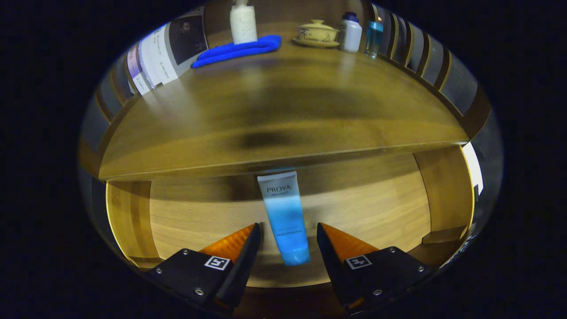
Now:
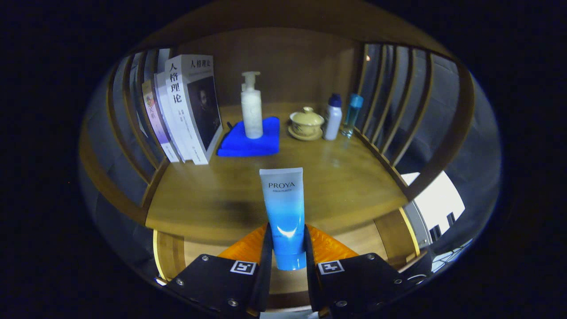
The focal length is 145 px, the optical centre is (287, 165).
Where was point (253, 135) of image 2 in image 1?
[243, 41]
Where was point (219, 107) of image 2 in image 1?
[207, 35]
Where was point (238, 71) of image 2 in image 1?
out of view
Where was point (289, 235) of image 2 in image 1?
moved
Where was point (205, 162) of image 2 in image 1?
[175, 77]
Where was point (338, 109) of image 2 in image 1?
[356, 23]
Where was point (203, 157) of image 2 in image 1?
[172, 72]
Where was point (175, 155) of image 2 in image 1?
[145, 84]
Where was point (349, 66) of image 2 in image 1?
out of view
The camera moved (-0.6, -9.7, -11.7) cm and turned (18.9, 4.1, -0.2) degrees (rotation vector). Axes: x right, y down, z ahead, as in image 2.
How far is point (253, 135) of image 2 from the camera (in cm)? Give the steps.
Same point in image 1: (243, 41)
Lens distortion: too large to triangulate
Estimated depth ~ 32.0 cm
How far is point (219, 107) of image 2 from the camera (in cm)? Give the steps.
Same point in image 1: (207, 35)
Lens distortion: too large to triangulate
Estimated depth ~ 34.2 cm
